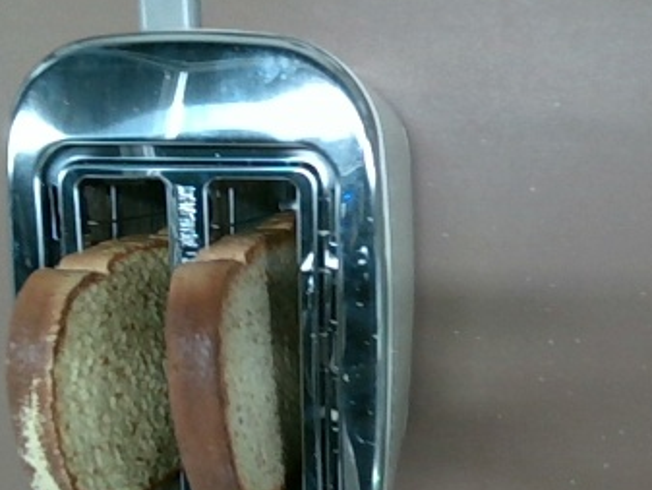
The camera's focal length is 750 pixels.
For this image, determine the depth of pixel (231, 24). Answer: From the viewpoint of this photo, pixel (231, 24) is 48 cm away.
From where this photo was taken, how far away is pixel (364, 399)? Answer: The camera is separated from pixel (364, 399) by 30 cm.
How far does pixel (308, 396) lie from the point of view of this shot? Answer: Pixel (308, 396) sits 31 cm from the camera.
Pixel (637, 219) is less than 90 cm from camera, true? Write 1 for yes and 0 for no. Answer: 1
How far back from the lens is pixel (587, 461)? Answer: From where the picture was taken, pixel (587, 461) is about 47 cm away.
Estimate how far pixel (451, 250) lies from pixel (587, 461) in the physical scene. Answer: From pixel (587, 461) to pixel (451, 250) it is 17 cm.
